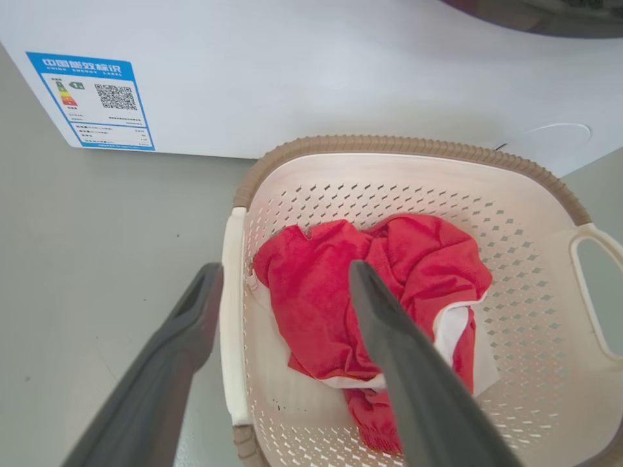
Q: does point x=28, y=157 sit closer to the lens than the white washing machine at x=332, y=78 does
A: No.
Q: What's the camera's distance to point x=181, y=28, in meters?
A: 0.196 m.
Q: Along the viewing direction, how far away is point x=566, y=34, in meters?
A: 0.191 m.
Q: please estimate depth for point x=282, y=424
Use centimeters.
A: 26.6 cm.
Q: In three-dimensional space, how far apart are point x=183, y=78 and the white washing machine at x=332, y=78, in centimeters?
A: 11.6 cm.
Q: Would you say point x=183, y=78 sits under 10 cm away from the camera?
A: No.
